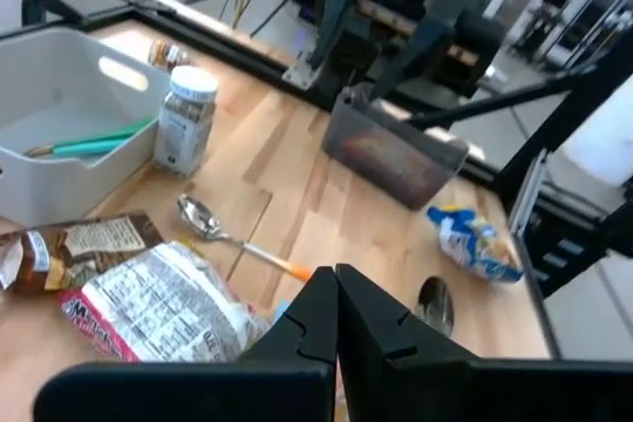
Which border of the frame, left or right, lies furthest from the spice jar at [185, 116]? right
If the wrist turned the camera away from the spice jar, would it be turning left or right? right
